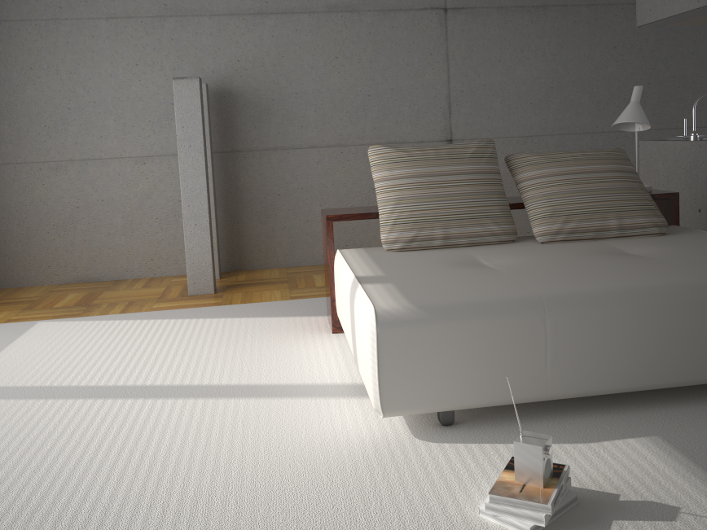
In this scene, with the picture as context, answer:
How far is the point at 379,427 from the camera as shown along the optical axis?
2975mm

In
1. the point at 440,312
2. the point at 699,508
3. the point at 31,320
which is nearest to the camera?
the point at 699,508

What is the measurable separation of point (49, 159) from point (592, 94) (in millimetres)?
5035

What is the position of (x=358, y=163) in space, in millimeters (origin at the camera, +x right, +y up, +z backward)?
(49, 944, -6621)

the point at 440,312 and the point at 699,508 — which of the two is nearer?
the point at 699,508

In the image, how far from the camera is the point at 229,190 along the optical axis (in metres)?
6.53

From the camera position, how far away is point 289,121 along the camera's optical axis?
6.49 meters

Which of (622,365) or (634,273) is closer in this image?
(622,365)

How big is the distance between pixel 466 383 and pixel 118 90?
15.4 feet

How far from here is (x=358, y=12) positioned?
638 cm

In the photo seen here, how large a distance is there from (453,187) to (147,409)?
2.00 m

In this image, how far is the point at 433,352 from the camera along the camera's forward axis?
2793mm

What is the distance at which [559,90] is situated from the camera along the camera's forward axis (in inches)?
265

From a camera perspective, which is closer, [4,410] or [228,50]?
[4,410]

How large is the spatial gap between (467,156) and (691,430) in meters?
2.01

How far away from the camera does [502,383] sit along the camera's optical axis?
285cm

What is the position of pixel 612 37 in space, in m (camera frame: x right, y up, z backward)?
(2.50, 2.18, -6.69)

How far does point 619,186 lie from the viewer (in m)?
4.13

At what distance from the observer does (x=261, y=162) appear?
6521mm

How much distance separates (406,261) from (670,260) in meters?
1.26

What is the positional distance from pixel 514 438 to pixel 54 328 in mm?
3364

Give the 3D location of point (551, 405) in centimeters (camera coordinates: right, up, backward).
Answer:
(84, -59, -309)

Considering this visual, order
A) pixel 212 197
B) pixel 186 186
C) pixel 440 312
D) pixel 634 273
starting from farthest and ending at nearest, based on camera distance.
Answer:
pixel 212 197
pixel 186 186
pixel 634 273
pixel 440 312
